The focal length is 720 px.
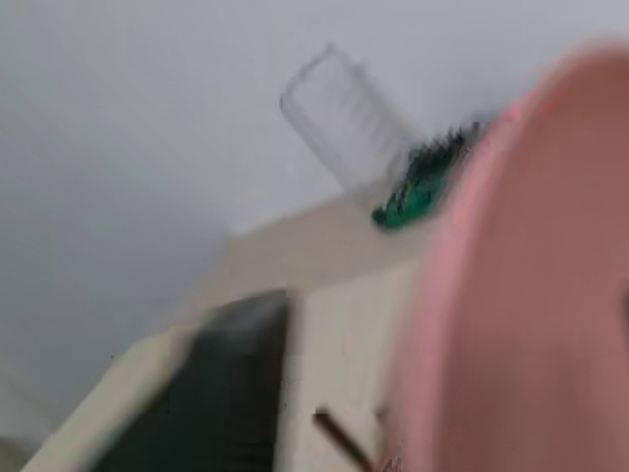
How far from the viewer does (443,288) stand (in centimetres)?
8.5

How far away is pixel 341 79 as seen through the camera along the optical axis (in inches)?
30.51

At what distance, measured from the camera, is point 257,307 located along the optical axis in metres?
0.090

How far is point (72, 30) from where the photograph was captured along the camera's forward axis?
2.951 ft

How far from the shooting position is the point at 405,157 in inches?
31.59
